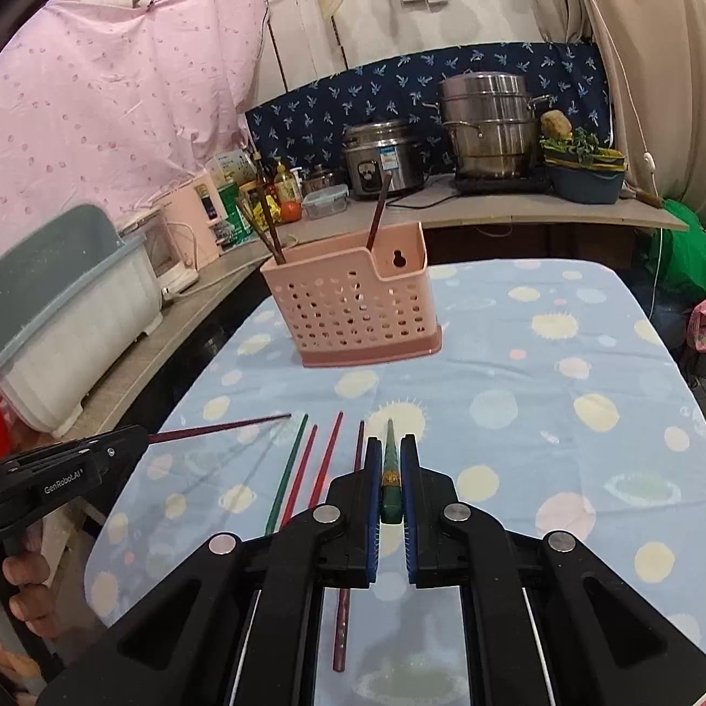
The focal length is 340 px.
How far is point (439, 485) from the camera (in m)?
0.087
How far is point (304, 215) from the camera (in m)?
1.082
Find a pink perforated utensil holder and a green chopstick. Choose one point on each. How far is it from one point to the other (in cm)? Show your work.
Pink perforated utensil holder: pixel (352, 304), depth: about 37.2 cm
Green chopstick: pixel (285, 476), depth: about 30.9 cm
Gap across the image: about 18.7 cm
Depth gap = 37.2 - 30.9 = 6.3 cm
Distance = sqrt(gap across the image^2 + depth gap^2) = sqrt(18.7^2 + 6.3^2) = 19.7 cm
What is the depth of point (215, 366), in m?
0.504
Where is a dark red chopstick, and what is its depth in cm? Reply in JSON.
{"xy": [342, 613], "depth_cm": 19.8}
